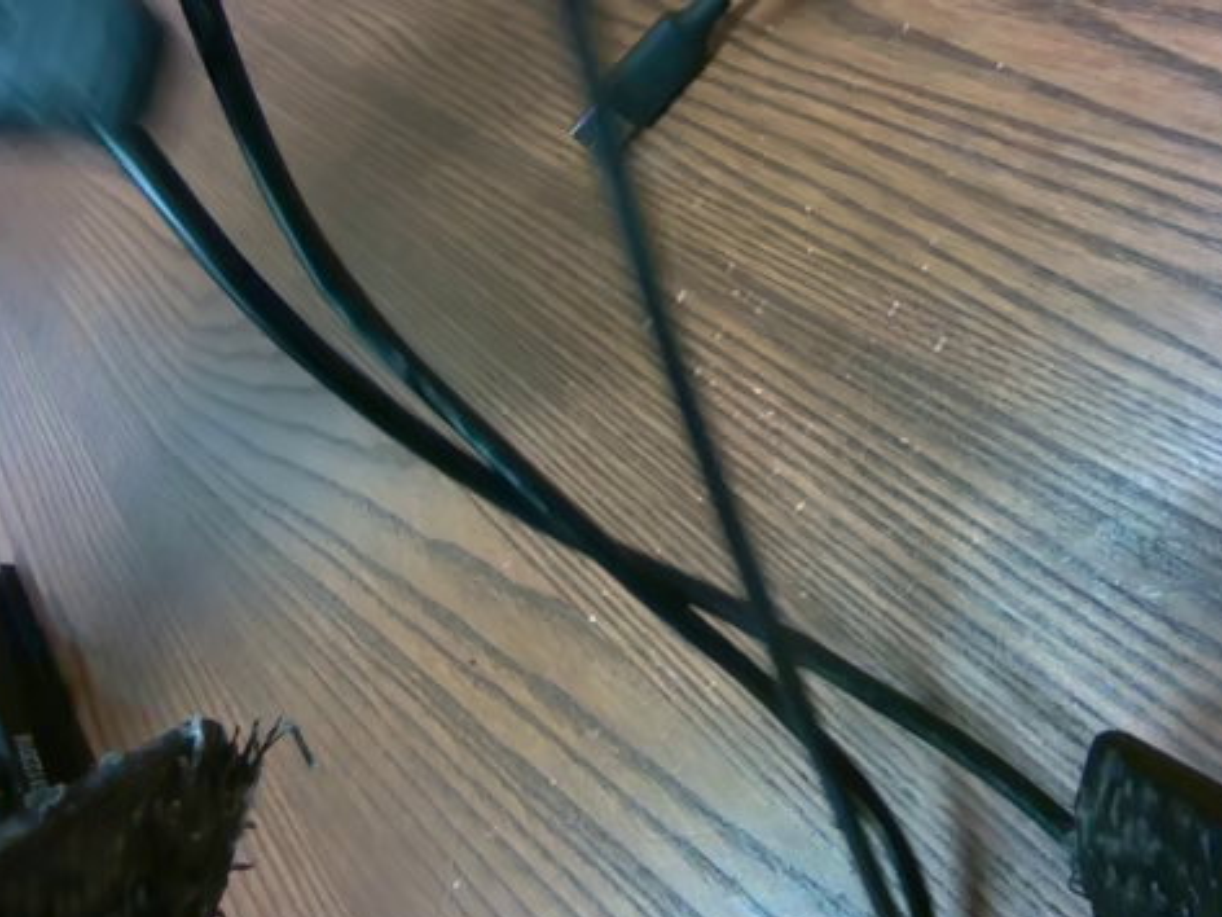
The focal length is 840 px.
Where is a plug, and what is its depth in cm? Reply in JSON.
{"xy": [643, 81], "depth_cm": 21.2}
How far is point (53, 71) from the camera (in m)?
0.093
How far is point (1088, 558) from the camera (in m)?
0.144
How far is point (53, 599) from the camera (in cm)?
39.1
